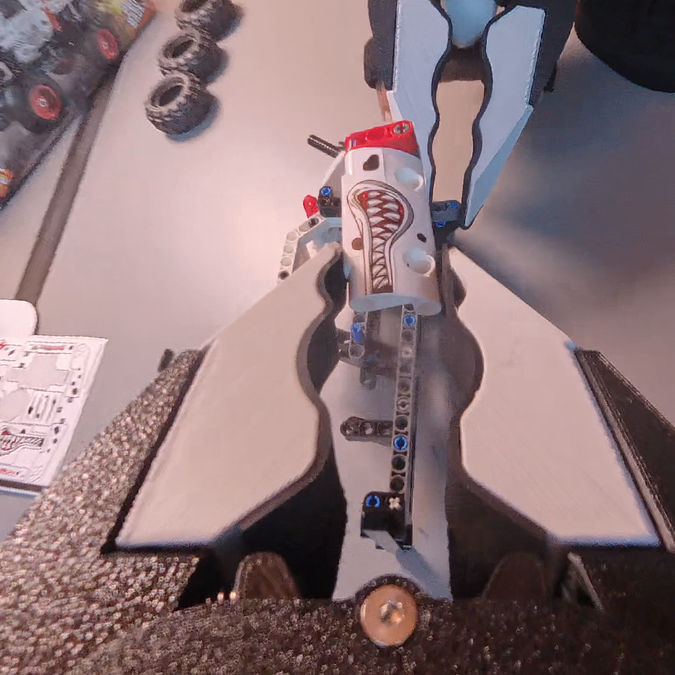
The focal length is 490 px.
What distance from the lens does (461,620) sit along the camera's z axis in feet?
0.173

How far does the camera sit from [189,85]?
418mm

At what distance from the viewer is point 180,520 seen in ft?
0.232

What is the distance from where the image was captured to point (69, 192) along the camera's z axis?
0.471 m

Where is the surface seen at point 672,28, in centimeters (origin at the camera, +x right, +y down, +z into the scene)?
(20.3, -18.6, 25.7)

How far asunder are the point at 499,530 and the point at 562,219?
9.75 inches

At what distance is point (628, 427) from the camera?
0.075 m

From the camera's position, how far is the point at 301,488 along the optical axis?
7.2 cm

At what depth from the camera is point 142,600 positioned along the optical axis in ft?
0.206

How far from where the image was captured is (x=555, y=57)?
0.202 metres

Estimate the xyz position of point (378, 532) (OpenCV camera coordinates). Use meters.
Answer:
(0.016, 0.065, 0.171)

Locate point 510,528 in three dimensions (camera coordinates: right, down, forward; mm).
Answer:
(25, 26, 67)

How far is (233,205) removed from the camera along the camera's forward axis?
1.256ft
